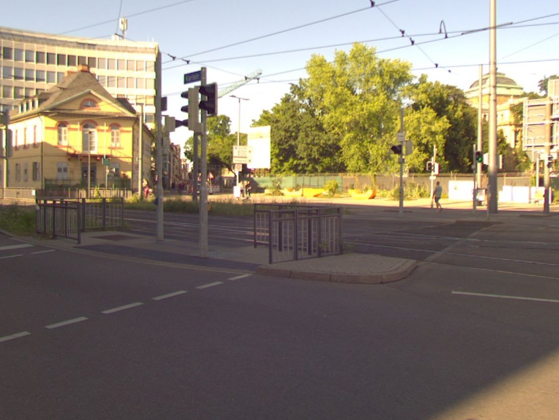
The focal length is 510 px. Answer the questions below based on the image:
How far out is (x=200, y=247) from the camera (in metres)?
9.54

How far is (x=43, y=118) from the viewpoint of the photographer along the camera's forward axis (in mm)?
53715

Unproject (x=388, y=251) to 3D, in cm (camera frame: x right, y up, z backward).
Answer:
(225, -82, -1073)

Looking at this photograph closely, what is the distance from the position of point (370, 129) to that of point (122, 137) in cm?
3532

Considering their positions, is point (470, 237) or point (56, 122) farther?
point (56, 122)

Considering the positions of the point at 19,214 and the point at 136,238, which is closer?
the point at 136,238

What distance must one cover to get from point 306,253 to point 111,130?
52.7m

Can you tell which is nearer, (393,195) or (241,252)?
(241,252)

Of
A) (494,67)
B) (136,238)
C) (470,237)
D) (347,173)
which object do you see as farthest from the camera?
(347,173)

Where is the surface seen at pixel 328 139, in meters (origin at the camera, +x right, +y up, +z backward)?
(7.29, 10.27, -76.13)

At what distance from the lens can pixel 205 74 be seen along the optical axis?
9.47 m

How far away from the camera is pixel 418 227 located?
16.2 metres

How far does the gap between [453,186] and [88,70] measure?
44.3 metres

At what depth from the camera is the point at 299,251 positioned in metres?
10.1

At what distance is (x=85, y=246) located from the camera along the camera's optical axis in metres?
10.3

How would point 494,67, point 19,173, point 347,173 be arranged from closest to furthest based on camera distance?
point 494,67, point 19,173, point 347,173

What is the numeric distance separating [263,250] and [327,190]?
4651 centimetres

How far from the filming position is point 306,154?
7706 centimetres

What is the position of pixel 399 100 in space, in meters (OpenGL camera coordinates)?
(17.10, 15.19, -72.59)

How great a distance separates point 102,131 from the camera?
56556mm

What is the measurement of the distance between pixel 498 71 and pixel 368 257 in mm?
23702

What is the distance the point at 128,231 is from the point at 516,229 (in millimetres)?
11676

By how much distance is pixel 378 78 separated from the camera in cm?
6913
